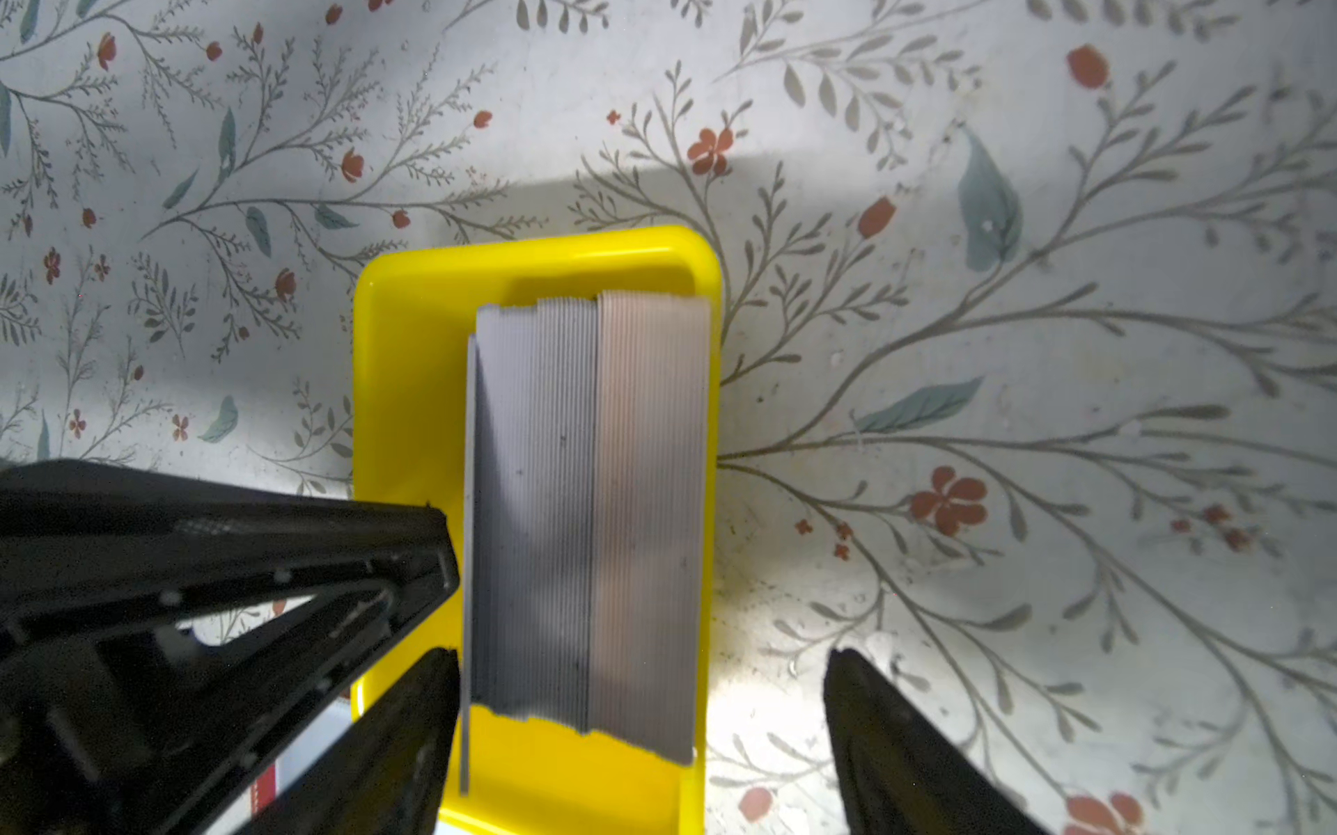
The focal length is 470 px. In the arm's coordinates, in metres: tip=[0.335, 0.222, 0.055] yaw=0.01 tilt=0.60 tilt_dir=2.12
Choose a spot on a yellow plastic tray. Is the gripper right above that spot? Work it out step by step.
Yellow plastic tray: at (554, 781)
Going straight down, the gripper lands at: (640, 675)
Gap right in the picture ≈ -0.027 m
Gap up in the picture ≈ -0.035 m
Picture right, in the arm's axes = (cos(yaw), sin(yaw)) = (cos(0.01), sin(0.01)) = (1.000, 0.010)
Picture up, in the arm's axes = (-sin(yaw), cos(yaw)) = (-0.010, 1.000)
Move = gap right × picture right + gap up × picture up = -0.027 × (1.000, 0.010) + (-0.035) × (-0.010, 1.000) = (-0.027, -0.035) m
New position = tip + move = (0.335, 0.222) + (-0.027, -0.035) = (0.308, 0.187) m
Length of the move = √((-0.027)² + (-0.035)²) = 0.044 m
Lined up (within 0.02 m)? 0.044 ≥ 0.02, so no
